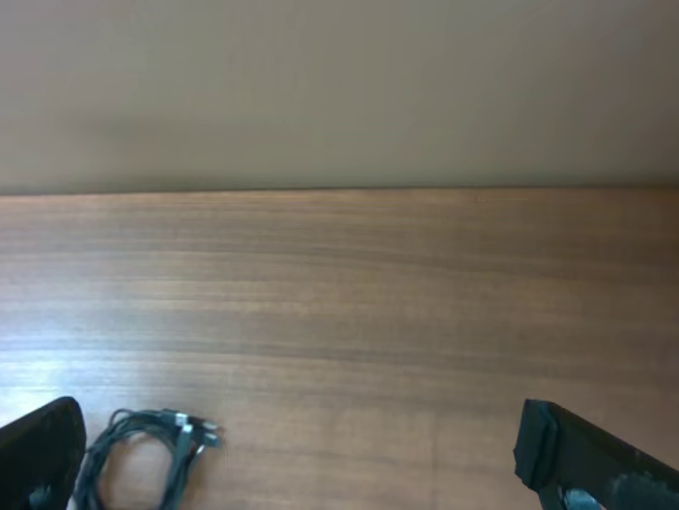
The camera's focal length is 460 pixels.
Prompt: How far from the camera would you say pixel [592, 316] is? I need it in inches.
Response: 20.6 inches.

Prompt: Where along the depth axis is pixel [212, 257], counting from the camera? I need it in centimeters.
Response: 57.8 centimeters.

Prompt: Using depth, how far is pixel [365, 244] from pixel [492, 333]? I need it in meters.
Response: 0.180 meters.

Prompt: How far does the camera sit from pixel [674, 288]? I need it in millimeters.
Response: 538 millimeters.

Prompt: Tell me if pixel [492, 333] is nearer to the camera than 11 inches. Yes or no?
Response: No.

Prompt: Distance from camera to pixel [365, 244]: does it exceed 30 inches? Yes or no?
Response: No.

